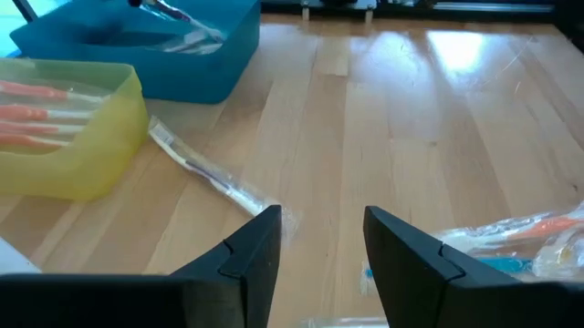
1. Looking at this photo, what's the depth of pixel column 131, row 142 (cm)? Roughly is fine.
Approximately 29 cm.
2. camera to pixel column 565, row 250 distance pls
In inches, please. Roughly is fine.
Approximately 9 in.
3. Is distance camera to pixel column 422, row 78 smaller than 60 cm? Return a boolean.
True
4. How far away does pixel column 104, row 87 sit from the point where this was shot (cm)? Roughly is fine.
Approximately 30 cm.
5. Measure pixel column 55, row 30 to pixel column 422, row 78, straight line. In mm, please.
Approximately 479 mm.
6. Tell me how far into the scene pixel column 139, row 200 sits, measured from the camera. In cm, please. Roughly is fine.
Approximately 26 cm.
